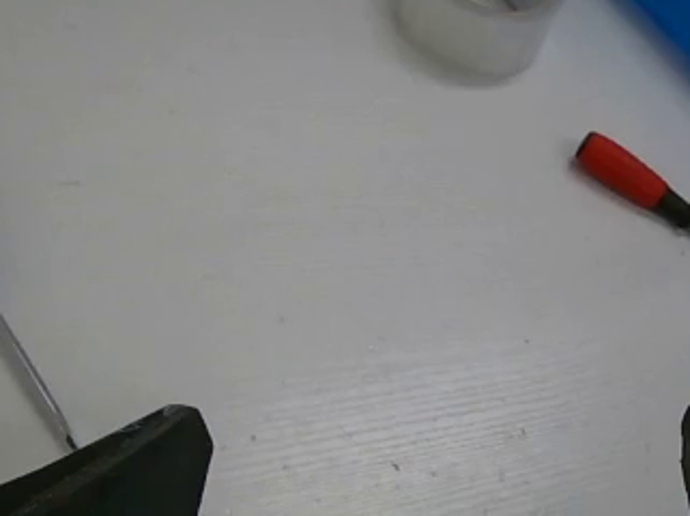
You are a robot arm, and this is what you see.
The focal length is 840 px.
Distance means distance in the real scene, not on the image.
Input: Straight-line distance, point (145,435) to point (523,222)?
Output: 36.6 cm
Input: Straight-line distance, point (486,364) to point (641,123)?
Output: 21.4 cm
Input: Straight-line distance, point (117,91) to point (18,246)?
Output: 10.4 cm
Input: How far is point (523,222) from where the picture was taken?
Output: 46.8 cm
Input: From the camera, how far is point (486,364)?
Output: 41.7 cm
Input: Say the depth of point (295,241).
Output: 43.7 cm
